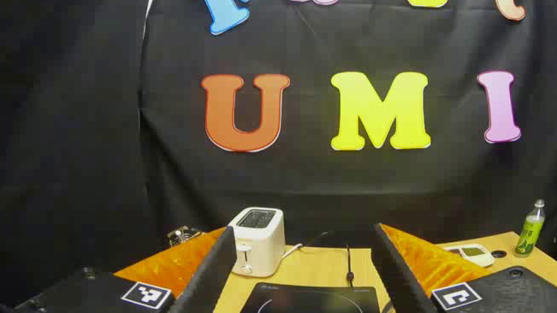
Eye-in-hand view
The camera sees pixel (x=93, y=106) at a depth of thirty-one inches.
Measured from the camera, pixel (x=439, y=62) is thirty-one inches away.
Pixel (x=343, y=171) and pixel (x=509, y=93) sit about twenty-seven inches from each other.
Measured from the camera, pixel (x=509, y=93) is twenty-seven inches away.
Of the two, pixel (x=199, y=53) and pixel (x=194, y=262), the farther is pixel (x=199, y=53).
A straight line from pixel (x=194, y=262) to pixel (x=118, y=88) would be thirty-nine inches long.
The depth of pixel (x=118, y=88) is thirty-four inches.
